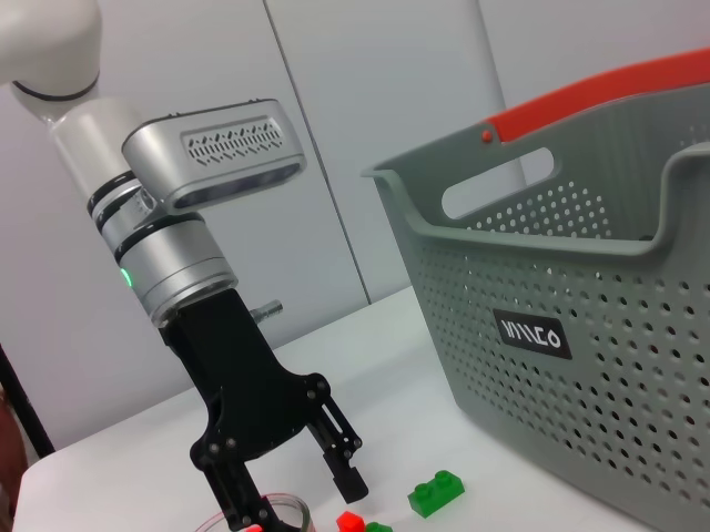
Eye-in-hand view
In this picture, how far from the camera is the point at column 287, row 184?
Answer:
78 centimetres
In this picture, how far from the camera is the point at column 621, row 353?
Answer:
30 centimetres
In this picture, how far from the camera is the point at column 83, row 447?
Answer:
70 centimetres
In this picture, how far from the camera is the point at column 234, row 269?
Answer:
78 centimetres
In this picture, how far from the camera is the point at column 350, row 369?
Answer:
66 centimetres
